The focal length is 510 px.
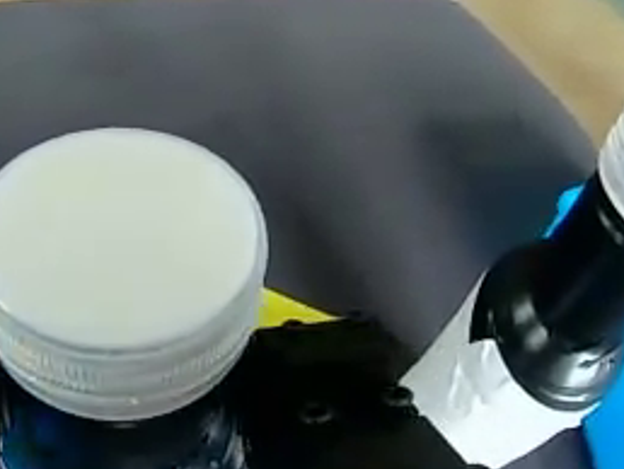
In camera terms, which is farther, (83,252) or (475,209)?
(475,209)

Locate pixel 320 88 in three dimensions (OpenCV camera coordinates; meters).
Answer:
(0.010, -0.127, 0.442)

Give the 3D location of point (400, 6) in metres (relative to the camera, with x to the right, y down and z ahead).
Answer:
(0.123, -0.271, 0.590)

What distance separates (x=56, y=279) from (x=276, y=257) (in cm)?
25.0

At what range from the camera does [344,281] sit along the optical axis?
312 mm

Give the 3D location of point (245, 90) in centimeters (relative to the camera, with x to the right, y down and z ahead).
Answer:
(-5.6, -12.3, 42.3)

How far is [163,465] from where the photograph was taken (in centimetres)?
8.9

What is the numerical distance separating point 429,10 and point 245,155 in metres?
0.374

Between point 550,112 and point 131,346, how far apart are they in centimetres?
51.4

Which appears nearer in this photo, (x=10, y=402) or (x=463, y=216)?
(x=10, y=402)

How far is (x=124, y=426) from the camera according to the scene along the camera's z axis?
0.267ft

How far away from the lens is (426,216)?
359 mm

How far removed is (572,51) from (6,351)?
2.869 metres

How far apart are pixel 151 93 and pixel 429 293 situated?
0.894 ft

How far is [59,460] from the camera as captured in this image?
0.277 ft

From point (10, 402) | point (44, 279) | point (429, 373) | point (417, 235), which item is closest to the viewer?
point (44, 279)

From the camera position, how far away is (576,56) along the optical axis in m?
2.339

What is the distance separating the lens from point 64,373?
0.065 m

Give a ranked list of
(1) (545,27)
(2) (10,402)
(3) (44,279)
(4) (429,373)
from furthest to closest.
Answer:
(1) (545,27)
(4) (429,373)
(2) (10,402)
(3) (44,279)

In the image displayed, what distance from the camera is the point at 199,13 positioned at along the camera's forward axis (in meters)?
0.502

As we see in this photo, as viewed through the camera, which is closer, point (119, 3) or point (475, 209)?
point (475, 209)

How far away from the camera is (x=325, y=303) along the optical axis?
0.978ft

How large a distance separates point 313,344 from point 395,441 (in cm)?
2.5
